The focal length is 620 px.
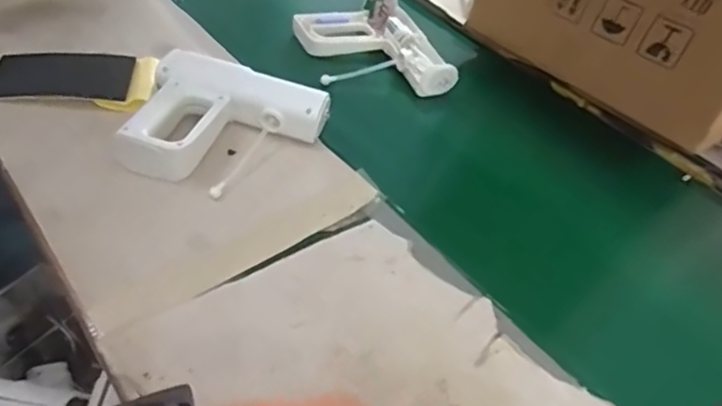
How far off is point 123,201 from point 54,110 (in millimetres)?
184

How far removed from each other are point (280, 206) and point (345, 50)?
352 millimetres

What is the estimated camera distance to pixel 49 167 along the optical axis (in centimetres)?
62.8

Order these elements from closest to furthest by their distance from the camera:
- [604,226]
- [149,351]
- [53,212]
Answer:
[149,351], [53,212], [604,226]

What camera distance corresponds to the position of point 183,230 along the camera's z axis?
633 millimetres

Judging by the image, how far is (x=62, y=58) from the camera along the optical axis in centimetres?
78.6

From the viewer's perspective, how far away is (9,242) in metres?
1.012

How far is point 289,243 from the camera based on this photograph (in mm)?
649

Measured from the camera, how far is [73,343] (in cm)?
108.6

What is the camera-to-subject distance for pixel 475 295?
0.644 m

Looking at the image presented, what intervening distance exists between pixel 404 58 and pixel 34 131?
514mm

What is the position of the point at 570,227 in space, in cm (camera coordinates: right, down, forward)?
(27.9, 3.2, 89.7)

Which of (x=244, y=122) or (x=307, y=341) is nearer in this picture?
(x=307, y=341)

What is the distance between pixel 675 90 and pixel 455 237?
0.324 meters

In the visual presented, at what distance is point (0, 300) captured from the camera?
923mm

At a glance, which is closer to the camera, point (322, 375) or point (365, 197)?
point (322, 375)

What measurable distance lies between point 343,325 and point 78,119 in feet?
1.302

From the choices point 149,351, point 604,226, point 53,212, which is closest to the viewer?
point 149,351

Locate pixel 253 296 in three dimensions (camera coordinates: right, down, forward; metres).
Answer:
(-0.106, 0.091, 0.599)

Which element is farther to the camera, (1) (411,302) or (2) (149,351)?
(1) (411,302)

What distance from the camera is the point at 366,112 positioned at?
0.885m

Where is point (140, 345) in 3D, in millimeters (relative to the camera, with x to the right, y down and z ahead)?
(-199, 129, 541)

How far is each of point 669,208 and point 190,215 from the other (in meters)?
0.618
